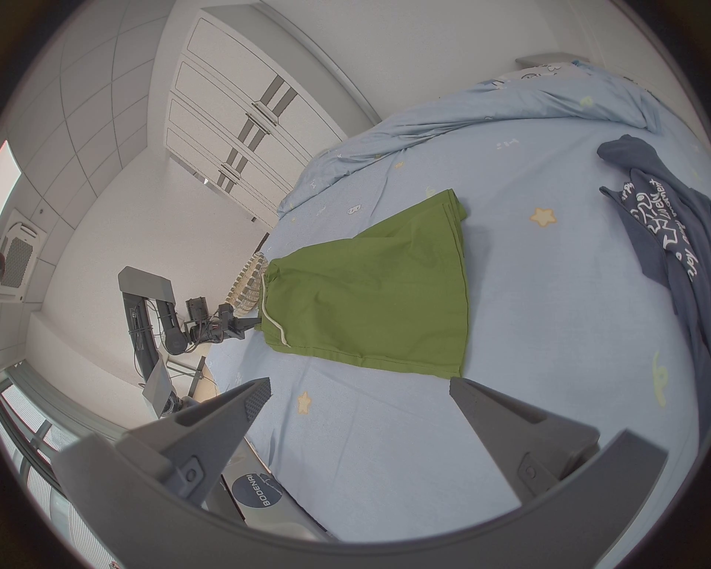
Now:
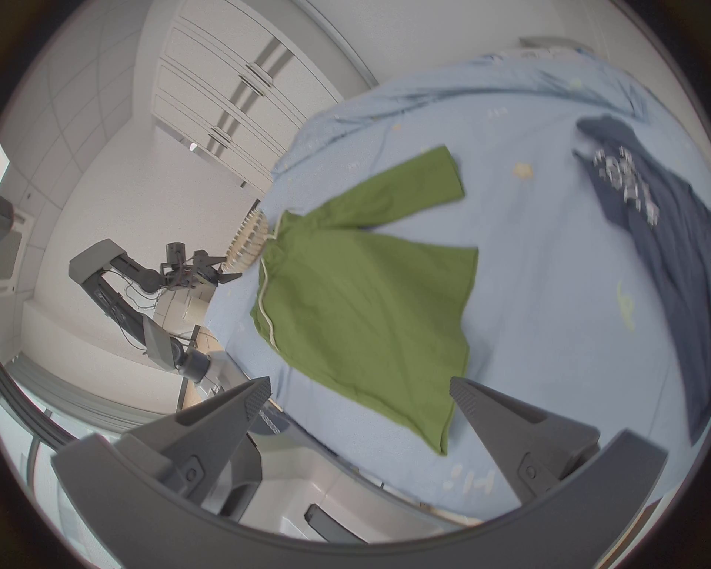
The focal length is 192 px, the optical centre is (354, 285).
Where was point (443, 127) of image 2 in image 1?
[448, 163]
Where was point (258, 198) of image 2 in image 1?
[268, 232]
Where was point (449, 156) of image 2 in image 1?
[456, 200]
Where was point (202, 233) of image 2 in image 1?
[210, 265]
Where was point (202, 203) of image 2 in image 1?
[213, 236]
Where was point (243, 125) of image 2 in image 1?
[250, 162]
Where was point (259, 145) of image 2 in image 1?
[266, 183]
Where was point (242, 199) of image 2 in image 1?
[252, 234]
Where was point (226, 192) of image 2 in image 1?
[237, 225]
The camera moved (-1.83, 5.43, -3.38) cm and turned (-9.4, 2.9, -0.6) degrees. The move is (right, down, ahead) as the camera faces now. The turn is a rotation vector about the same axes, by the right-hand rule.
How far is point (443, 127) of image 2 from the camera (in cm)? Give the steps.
Same point in image 1: (448, 163)
Lens distortion: too large to triangulate
Estimated depth ≈ 35.0 cm
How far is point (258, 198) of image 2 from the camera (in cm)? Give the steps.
Same point in image 1: (268, 232)
Lens distortion: too large to triangulate
Estimated depth ≈ 318.3 cm
